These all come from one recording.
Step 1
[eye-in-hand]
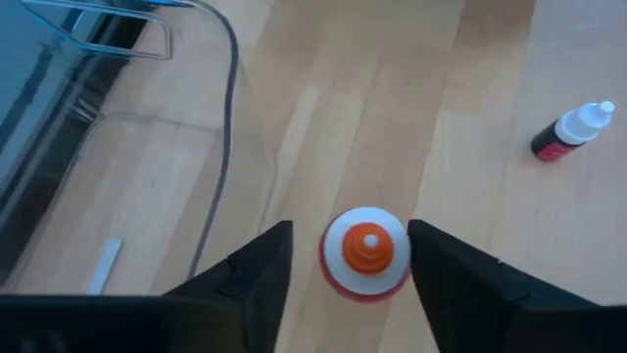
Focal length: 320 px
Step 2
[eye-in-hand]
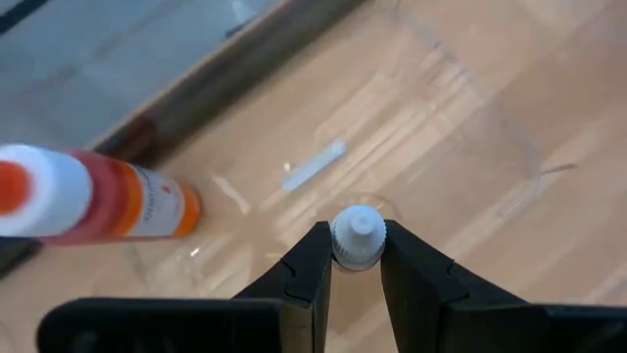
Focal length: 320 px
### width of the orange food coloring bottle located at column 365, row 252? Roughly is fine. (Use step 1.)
3 centimetres

